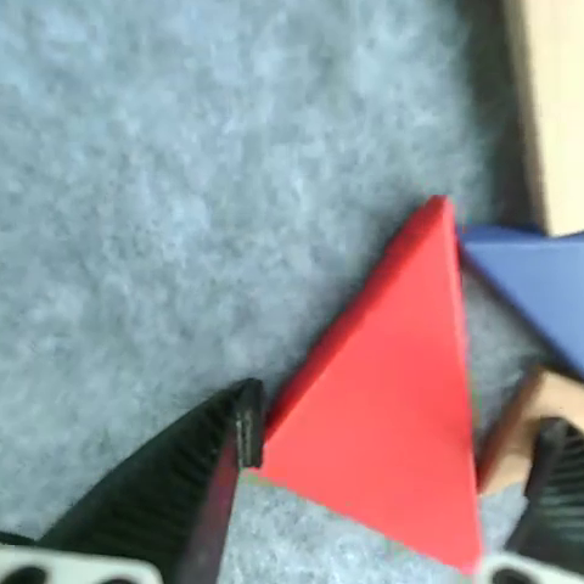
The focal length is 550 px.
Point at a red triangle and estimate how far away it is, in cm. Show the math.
Location: (369, 426)
Edges: (281, 396), (467, 383)
Size in the image = √((467 − 281)² + (396 − 383)²) = 186 px
Real size ≈ 4.1 cm
Distance from the camera = focal length × real size ÷ size in the image = 550 × 4.1 ÷ 186 = 12.1 cm
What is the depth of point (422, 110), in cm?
9.8
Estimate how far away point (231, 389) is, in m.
0.116
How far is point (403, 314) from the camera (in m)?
0.107
